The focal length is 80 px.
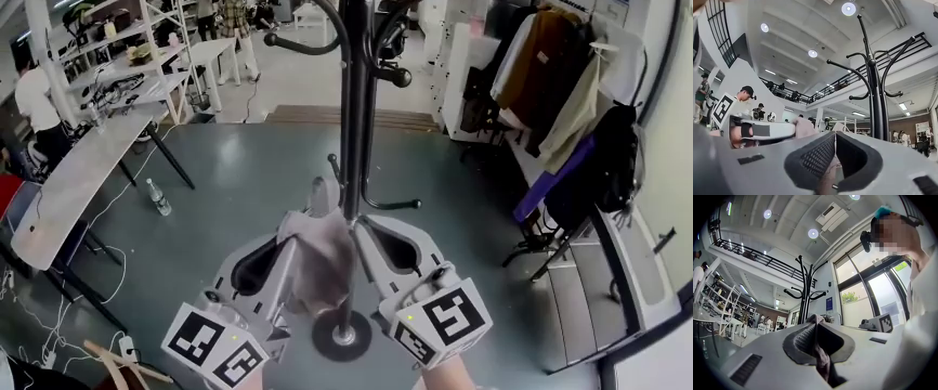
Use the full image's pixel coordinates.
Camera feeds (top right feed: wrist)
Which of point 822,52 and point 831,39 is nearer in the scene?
point 831,39

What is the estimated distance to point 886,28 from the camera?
1751mm

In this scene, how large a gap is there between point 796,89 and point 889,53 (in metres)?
9.845

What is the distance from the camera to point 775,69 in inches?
299.92

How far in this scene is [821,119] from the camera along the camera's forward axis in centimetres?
425.3

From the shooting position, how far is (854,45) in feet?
11.139

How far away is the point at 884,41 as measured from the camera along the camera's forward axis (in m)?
1.914

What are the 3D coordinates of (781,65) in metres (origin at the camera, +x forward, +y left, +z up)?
(7.041, 3.132, 2.767)

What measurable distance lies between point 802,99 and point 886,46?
6498 mm

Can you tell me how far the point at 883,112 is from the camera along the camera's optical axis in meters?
0.184

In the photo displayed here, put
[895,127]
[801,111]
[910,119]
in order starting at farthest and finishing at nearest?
1. [801,111]
2. [895,127]
3. [910,119]

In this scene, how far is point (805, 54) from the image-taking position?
5.573 metres

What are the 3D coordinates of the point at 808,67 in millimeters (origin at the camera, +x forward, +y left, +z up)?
(6539, 594, 2463)

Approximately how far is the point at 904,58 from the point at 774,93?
24.744 feet

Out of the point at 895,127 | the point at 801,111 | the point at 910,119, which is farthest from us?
the point at 801,111

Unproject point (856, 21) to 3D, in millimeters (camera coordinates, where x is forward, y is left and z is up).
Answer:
(2520, -1678, 3633)

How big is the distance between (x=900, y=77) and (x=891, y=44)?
1.569 meters

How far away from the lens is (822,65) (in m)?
6.198

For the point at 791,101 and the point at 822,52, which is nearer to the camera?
the point at 822,52

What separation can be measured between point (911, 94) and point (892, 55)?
1790 mm

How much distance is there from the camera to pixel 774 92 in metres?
6.301

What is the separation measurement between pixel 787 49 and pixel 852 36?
4534 millimetres

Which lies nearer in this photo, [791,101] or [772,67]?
[791,101]
